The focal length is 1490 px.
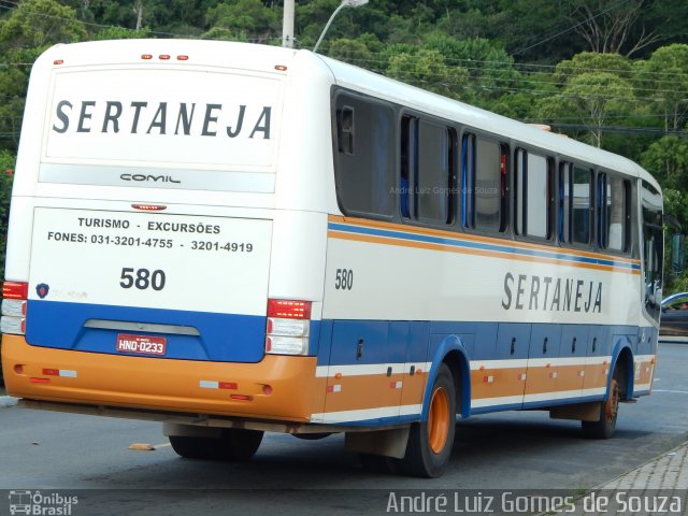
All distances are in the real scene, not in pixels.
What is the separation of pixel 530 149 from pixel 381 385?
4305 mm

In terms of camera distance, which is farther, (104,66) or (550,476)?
(550,476)

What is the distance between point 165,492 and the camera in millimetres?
11617

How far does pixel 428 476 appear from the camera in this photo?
13133 millimetres

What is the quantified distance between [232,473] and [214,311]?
257 cm

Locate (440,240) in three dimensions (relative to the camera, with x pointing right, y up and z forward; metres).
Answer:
(0.84, 0.15, 13.02)

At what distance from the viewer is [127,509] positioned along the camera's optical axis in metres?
10.8

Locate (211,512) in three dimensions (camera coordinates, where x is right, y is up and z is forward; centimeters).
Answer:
(-96, -183, 1078)

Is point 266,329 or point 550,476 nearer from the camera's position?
point 266,329

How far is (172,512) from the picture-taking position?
10664mm

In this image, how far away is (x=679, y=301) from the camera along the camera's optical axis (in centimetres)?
4347

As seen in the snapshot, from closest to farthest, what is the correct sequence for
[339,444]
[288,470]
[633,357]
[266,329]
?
1. [266,329]
2. [288,470]
3. [339,444]
4. [633,357]

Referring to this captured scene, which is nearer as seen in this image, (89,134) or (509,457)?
(89,134)

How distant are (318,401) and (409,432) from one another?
2054mm

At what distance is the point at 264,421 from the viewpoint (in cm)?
1107

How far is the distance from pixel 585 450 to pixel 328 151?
7130mm

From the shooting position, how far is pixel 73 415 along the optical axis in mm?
17844

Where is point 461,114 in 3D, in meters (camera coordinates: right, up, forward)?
(1.07, 1.30, 13.58)

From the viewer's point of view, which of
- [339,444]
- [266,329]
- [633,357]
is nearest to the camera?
[266,329]

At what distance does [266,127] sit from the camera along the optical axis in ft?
36.0

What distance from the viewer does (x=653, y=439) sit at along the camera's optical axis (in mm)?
18391

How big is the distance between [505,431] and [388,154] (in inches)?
291

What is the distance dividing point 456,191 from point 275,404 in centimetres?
352
